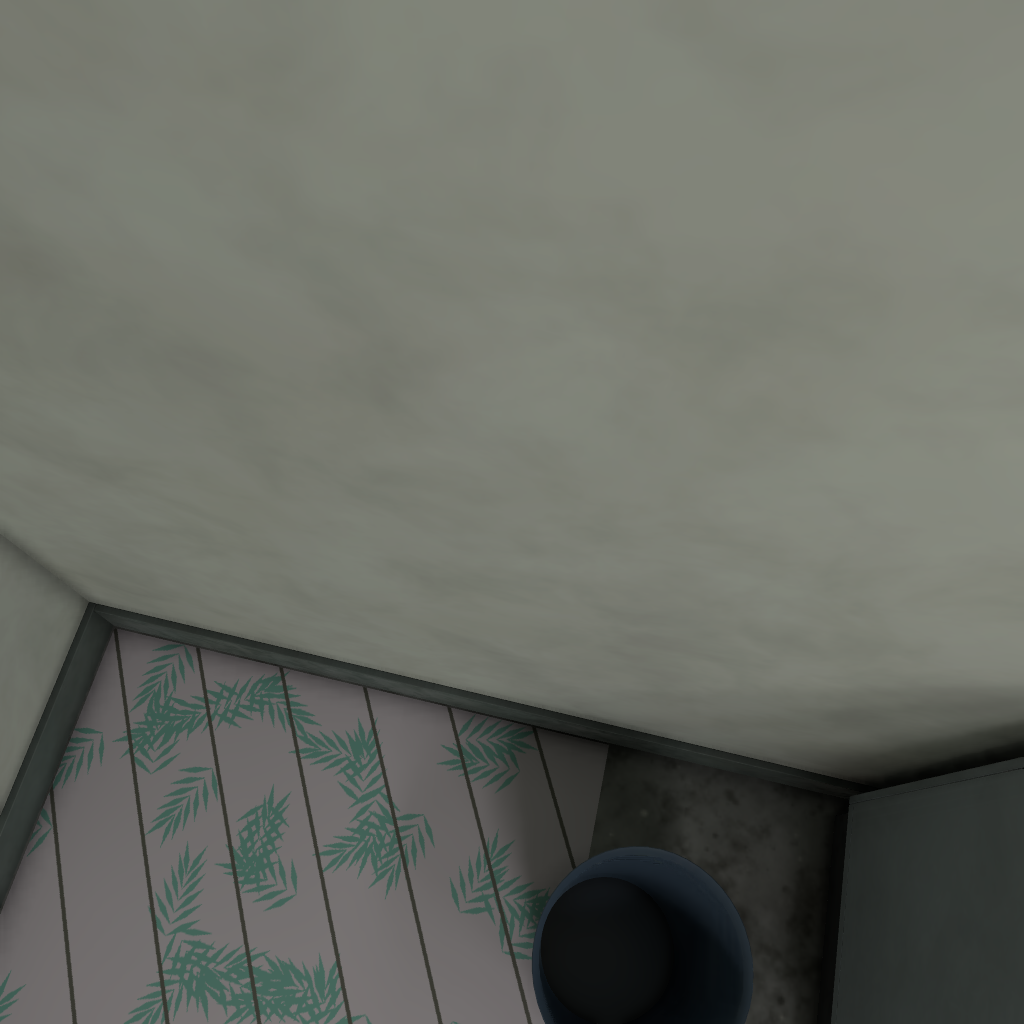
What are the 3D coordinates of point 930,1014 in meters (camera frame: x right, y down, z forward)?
(0.454, 0.545, 1.010)

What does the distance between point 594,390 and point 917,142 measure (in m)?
0.226

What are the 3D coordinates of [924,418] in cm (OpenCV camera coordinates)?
(20.8, -4.7, 47.0)

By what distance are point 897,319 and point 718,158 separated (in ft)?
0.391

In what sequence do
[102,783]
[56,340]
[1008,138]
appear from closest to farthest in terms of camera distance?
[1008,138], [56,340], [102,783]

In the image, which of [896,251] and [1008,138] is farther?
[896,251]

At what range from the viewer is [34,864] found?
1.350 metres

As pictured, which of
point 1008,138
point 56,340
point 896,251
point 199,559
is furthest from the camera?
point 199,559

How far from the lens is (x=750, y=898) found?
1.384 metres

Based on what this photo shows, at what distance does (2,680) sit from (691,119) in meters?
1.203

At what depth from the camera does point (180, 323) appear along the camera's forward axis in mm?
552

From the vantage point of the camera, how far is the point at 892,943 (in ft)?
3.718

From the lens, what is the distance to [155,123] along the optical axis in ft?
1.301

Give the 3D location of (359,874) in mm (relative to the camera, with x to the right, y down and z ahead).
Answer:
(-224, 532, 1368)

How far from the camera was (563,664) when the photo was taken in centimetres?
110.9

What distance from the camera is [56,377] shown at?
0.666 m

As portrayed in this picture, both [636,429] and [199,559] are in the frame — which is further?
[199,559]

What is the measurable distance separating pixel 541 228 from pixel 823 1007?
1.299m

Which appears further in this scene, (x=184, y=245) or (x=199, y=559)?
(x=199, y=559)

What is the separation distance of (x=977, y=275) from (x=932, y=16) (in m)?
0.123

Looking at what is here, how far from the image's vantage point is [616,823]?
1414mm

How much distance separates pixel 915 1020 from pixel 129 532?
1019 mm

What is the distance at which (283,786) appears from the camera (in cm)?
140.8
